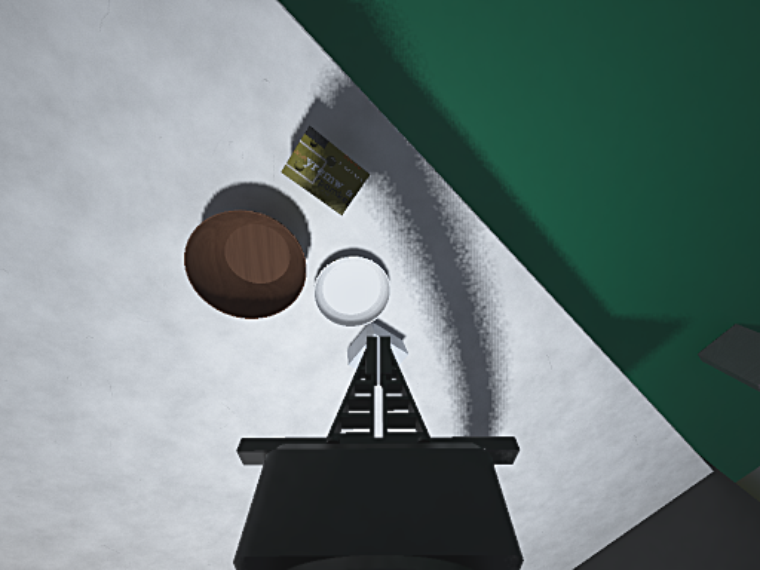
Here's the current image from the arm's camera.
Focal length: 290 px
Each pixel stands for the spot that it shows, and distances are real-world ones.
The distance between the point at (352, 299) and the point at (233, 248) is 158 mm.
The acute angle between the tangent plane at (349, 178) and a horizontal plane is 0 deg.
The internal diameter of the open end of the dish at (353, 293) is 97 mm.
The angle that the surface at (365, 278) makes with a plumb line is 90 deg.
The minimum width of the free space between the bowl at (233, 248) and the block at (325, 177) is 45 mm.
